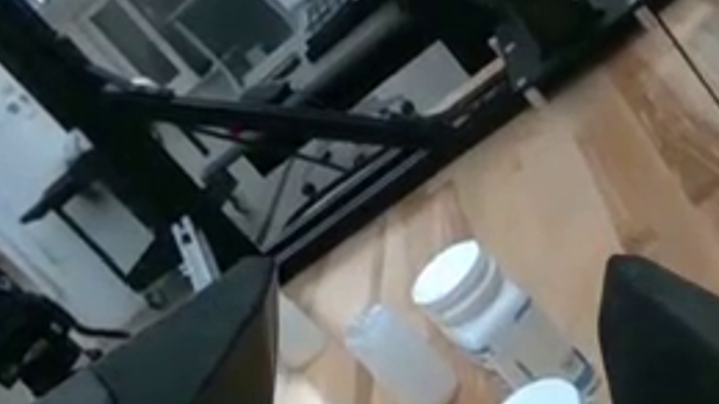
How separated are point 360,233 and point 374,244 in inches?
1.92

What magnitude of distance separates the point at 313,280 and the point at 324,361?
153mm

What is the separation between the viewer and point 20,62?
2.473 ft

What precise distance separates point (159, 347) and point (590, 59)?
27.18 inches

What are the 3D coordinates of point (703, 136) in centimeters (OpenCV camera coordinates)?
(19.8, -3.8, 51.3)

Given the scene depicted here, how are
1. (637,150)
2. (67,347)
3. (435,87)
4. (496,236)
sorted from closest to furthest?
1. (637,150)
2. (496,236)
3. (67,347)
4. (435,87)

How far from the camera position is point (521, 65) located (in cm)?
76.0

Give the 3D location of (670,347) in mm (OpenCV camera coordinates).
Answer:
(30, 14, 86)

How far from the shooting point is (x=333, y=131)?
807 mm

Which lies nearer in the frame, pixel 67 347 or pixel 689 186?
pixel 689 186

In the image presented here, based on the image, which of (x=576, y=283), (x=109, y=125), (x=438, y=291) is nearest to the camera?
(x=438, y=291)

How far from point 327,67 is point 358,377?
66.4cm

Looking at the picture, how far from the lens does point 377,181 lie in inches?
31.92

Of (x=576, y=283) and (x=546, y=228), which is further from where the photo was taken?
(x=546, y=228)

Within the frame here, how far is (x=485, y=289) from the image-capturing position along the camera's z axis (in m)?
0.40

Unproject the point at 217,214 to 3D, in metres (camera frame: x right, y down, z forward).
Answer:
(-0.132, 0.011, 0.830)

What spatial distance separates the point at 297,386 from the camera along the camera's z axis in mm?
645

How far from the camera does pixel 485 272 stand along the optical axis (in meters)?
0.40

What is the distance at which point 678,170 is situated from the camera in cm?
50.6

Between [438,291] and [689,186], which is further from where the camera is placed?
[689,186]

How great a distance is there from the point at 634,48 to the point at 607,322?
0.62 metres

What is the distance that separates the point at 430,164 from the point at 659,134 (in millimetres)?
267

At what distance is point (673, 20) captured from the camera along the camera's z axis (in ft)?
2.21
